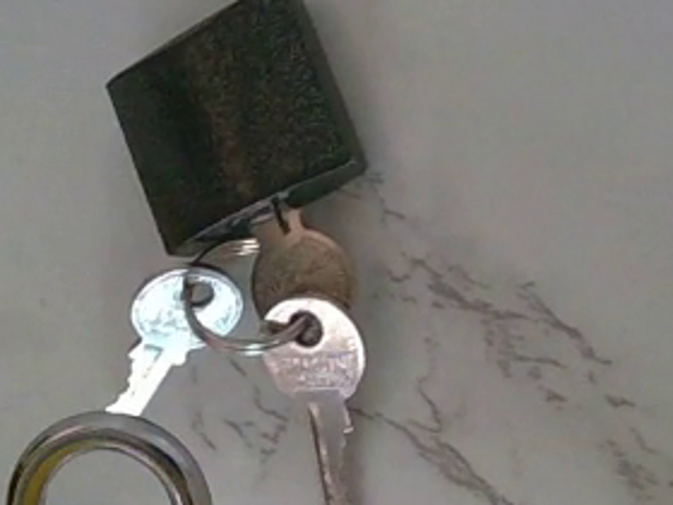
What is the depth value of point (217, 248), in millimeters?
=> 140 mm
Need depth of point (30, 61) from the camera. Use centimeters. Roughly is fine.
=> 16 cm
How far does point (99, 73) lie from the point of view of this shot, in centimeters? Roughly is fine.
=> 16 cm
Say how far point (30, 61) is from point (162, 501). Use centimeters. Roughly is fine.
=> 8 cm
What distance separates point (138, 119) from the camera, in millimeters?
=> 139 mm
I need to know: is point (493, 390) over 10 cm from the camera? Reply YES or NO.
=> YES
